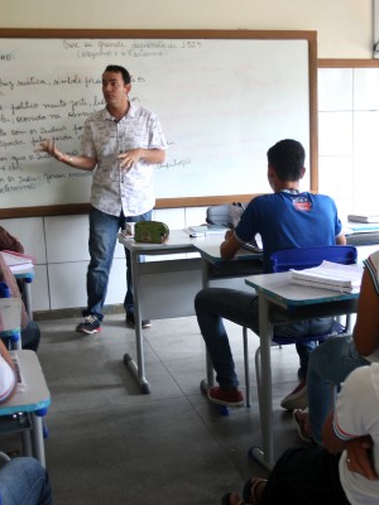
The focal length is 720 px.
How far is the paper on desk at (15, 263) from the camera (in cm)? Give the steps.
Edges: (2, 257), (34, 265)
Actual size: about 14.7 cm
Size in the image = sqrt((34 - 2)^2 + (265 - 257)^2) = 33 px
Distance from the camera = focal length * actual size / size in the image = 720 * 14.7 / 33 = 320.7 cm
